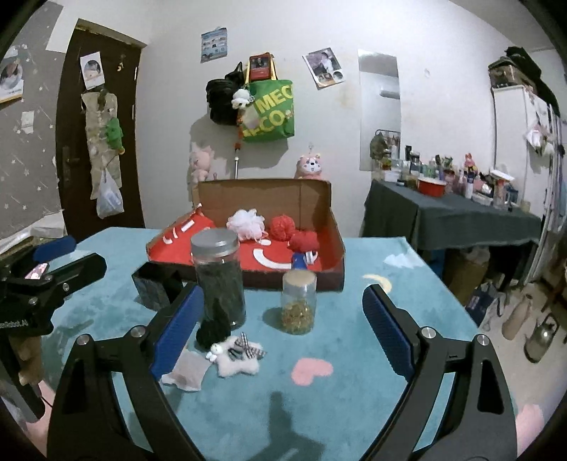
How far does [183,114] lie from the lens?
1.35 metres

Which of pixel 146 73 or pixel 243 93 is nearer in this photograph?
pixel 243 93

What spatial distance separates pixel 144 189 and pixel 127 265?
1.50m

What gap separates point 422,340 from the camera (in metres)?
0.06

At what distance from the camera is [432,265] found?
3.485ft

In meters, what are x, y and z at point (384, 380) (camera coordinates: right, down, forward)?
(0.112, 0.168, 0.175)

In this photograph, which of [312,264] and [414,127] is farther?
[414,127]

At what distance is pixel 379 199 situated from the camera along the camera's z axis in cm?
122.3

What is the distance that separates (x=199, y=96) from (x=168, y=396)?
5.454 feet

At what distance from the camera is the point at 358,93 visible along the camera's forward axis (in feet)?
3.90

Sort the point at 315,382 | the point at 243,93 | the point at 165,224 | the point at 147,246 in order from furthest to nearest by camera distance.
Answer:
1. the point at 165,224
2. the point at 243,93
3. the point at 147,246
4. the point at 315,382

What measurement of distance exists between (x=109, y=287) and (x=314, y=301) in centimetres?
38.3

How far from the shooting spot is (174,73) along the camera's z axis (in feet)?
4.04

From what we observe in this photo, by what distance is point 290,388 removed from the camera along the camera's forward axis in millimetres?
181

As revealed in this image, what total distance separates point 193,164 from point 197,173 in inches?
2.88

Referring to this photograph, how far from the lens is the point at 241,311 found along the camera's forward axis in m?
0.27

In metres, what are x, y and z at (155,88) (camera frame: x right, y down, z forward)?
(-1.014, -1.109, 1.280)
